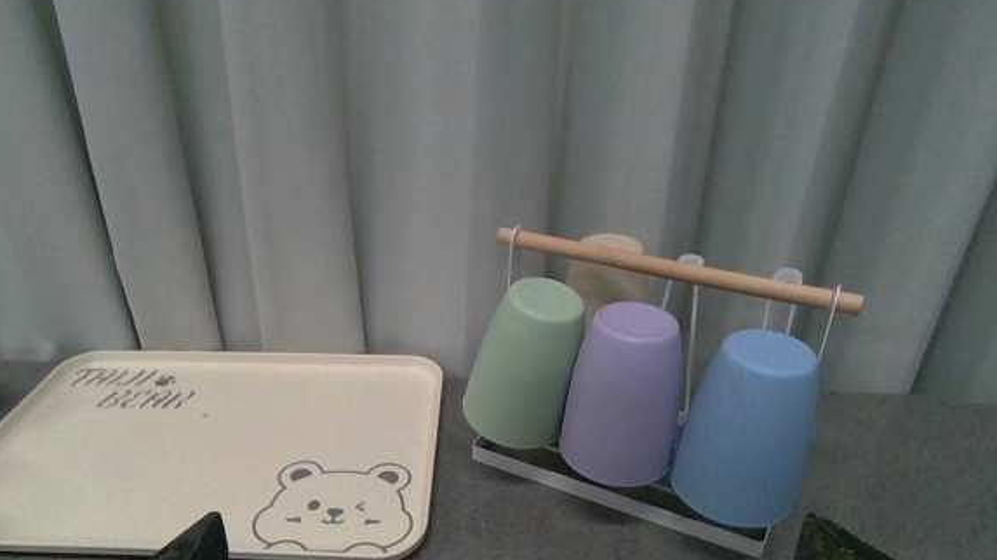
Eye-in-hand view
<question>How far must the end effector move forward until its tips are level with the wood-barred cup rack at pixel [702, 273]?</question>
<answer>It's 0.371 metres.</answer>
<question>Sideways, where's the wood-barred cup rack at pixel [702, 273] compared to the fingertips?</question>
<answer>Something like 0.170 metres right.</answer>
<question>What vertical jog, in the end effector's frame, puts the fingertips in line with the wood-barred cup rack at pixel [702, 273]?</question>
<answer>You'd move 0.108 metres down.</answer>
